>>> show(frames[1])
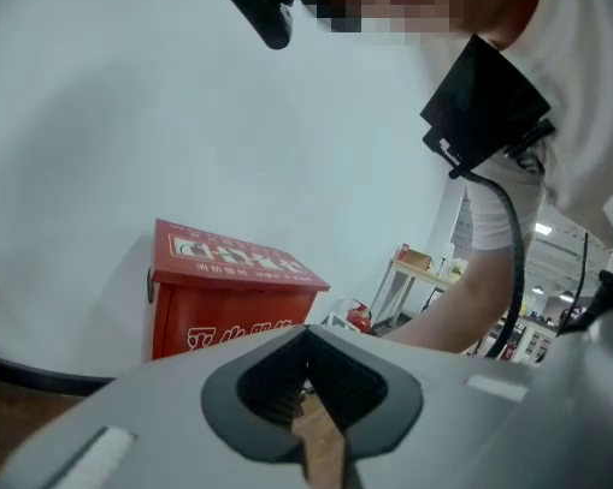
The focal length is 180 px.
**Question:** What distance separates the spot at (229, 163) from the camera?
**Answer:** 37.0 cm.

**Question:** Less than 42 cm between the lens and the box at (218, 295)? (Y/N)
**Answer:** Y.

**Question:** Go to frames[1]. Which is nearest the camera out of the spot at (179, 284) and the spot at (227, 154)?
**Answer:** The spot at (179, 284).

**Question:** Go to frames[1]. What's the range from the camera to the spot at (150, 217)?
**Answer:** 29.3 cm.

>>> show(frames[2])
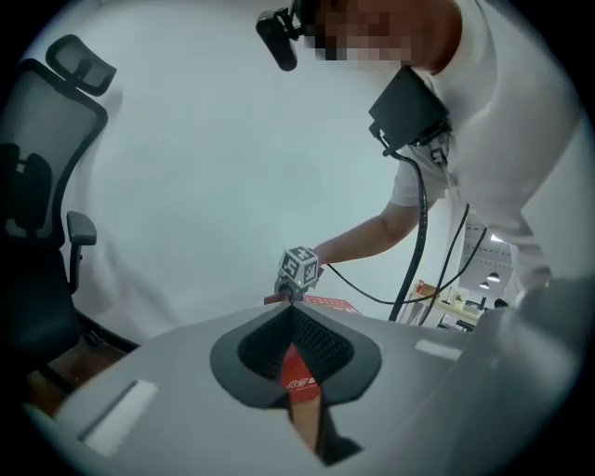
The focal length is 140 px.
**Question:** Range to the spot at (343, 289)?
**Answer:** 64.7 cm.

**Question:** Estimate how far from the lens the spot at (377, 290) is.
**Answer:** 78.0 cm.

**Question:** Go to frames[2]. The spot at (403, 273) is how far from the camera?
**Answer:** 90.4 cm.

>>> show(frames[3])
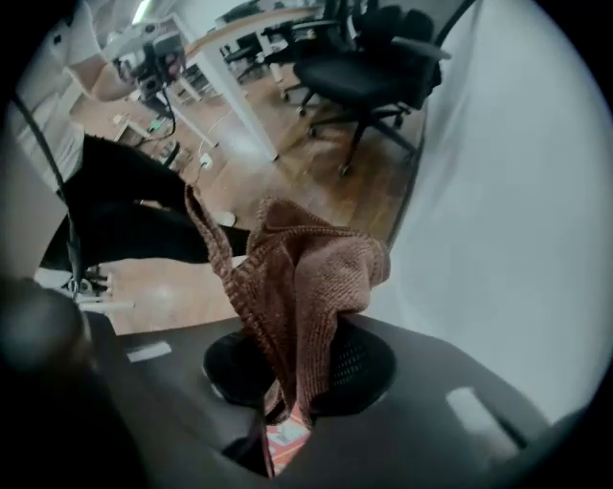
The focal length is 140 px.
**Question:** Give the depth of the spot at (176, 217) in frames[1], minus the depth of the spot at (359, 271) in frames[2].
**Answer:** -35.7 cm.

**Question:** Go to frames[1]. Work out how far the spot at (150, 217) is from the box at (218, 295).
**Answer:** 22.3 cm.

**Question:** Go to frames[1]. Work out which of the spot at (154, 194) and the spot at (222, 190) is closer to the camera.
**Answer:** The spot at (154, 194).

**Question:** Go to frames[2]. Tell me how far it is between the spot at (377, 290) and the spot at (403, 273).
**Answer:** 33.5 cm.

